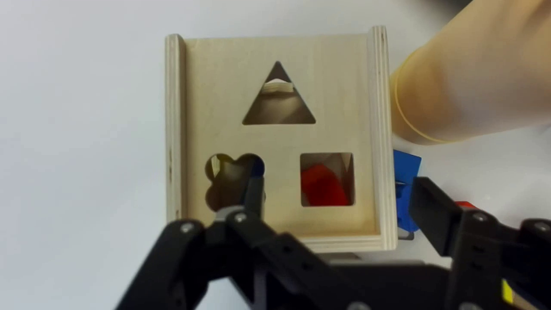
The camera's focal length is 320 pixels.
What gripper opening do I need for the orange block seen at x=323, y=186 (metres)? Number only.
0.026
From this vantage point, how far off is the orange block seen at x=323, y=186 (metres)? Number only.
0.210
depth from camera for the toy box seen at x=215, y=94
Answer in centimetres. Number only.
20.7
